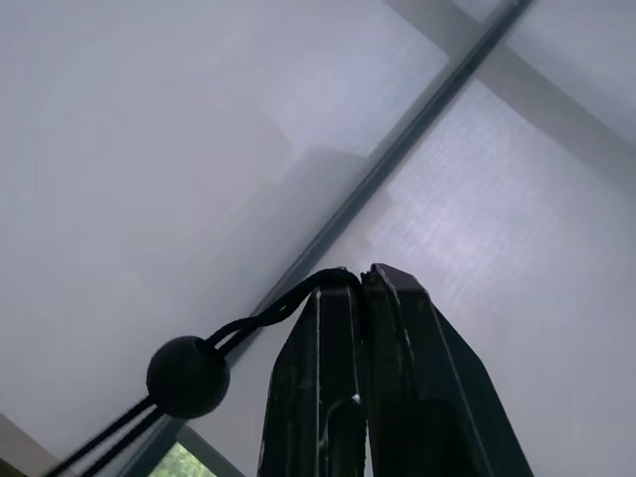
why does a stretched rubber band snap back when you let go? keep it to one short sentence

its long tangled molecules get pulled straighter and tend to coil back up when released.

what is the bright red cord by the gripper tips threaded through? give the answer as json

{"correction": "the cord is black, not red", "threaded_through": "a black ball"}

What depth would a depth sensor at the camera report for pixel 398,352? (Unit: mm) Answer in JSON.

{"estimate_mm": 66}

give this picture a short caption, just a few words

gripper with a corded black ball

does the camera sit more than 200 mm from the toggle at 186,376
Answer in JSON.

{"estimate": false}

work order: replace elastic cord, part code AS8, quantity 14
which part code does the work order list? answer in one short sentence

the part code is AS8.

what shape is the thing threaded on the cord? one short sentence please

it's round, like a ball.

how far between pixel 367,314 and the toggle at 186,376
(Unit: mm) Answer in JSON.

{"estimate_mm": 47}

